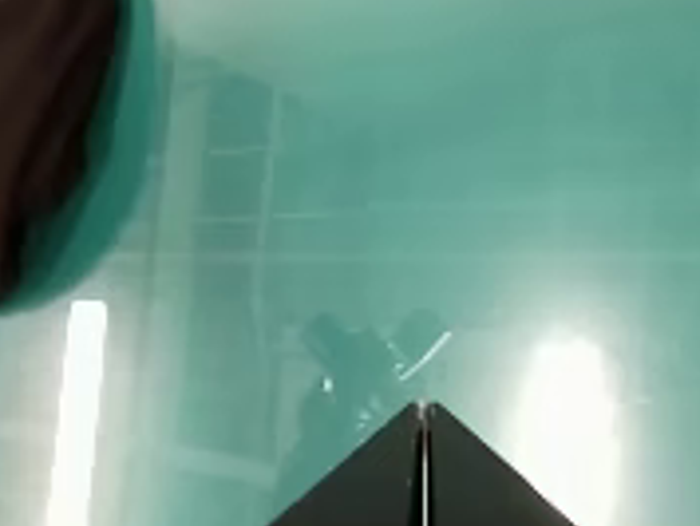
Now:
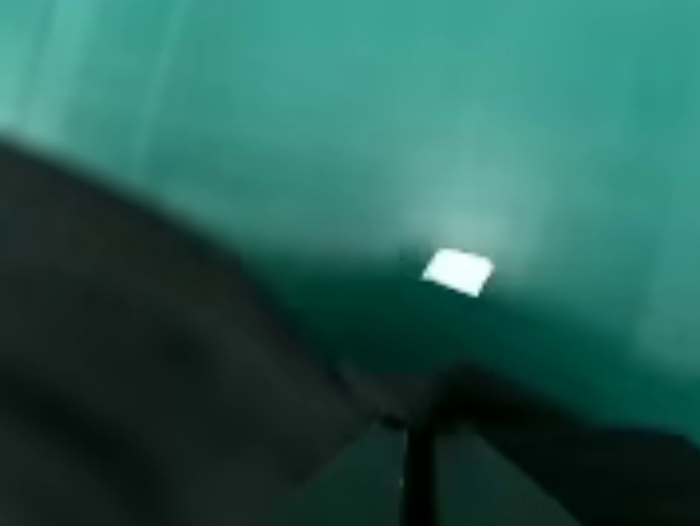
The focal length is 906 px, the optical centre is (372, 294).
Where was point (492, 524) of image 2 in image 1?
on the gripper
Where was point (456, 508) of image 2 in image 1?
on the gripper
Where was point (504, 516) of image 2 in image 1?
on the gripper
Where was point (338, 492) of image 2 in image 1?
on the gripper
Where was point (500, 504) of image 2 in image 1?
on the gripper
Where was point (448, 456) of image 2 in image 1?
on the gripper
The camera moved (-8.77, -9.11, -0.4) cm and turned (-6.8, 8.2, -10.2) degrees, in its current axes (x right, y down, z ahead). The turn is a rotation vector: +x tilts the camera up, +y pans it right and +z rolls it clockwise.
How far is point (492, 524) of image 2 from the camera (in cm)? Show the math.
Match in image 1: it moves with the camera, so can't triangulate
Estimated depth ≈ 11.8 cm
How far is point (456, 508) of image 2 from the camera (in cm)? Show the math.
Match in image 1: it moves with the camera, so can't triangulate
Estimated depth ≈ 12.9 cm
